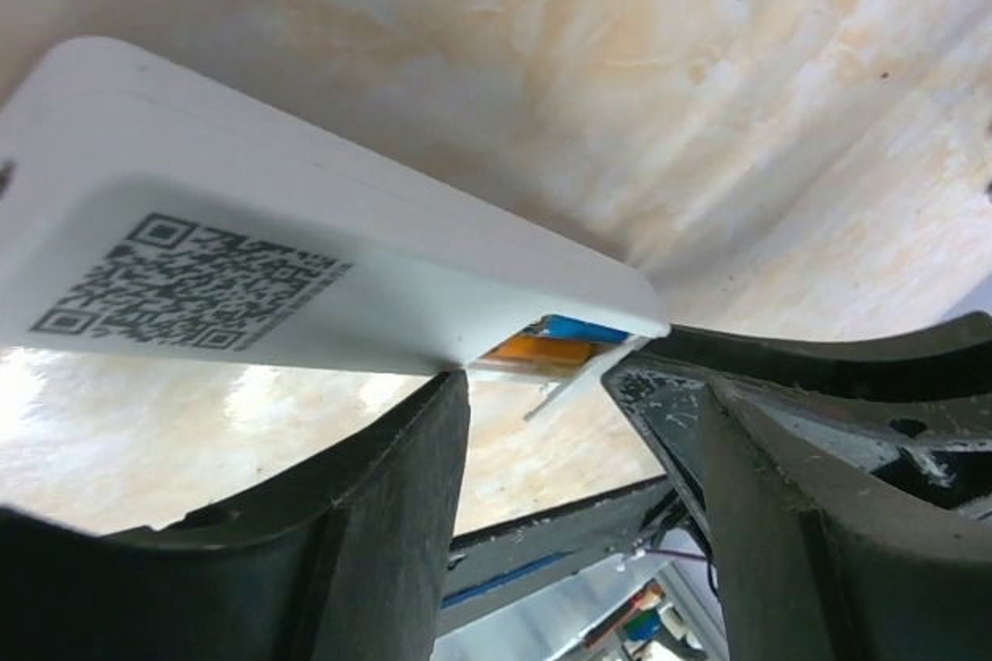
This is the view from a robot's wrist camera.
The gap between the jaw tips and the QR label is about 8.4 cm.
